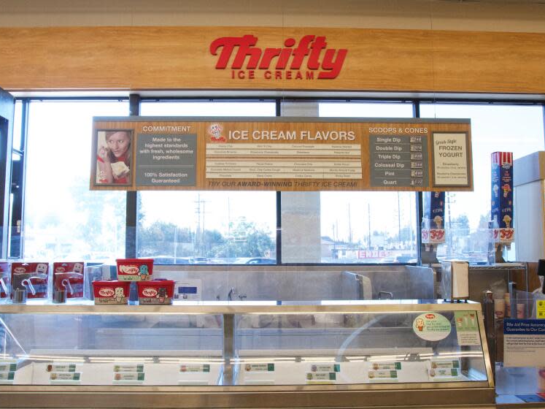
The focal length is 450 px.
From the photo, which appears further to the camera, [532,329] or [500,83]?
[500,83]

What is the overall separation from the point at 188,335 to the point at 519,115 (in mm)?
4181

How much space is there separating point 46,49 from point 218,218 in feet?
7.87

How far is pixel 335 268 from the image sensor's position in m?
4.12

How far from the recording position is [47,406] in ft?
6.69

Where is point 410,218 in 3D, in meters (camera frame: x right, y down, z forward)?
(1.40, 0.15, 4.58)

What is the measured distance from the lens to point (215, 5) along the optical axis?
430 centimetres

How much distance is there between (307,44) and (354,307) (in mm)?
2743

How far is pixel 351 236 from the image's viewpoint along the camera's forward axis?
4.18 m

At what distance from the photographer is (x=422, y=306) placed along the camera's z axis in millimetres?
2275

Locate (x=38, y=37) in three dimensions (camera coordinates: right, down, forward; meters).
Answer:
(-2.12, -1.51, 4.08)

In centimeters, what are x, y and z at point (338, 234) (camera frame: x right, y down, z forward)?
(62, 28, 423)

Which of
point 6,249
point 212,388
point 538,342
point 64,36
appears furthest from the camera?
point 64,36

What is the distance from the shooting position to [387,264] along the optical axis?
4.43m

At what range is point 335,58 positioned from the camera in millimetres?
4148

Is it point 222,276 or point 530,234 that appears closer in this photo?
point 222,276

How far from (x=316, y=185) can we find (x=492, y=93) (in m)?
2.39

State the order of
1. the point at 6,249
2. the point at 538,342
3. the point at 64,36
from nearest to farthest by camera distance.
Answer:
the point at 538,342
the point at 6,249
the point at 64,36

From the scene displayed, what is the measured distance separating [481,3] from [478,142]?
1354 mm

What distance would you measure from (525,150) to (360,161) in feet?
8.75

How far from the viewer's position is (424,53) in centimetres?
418

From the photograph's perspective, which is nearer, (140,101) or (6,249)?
(6,249)

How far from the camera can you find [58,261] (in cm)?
248
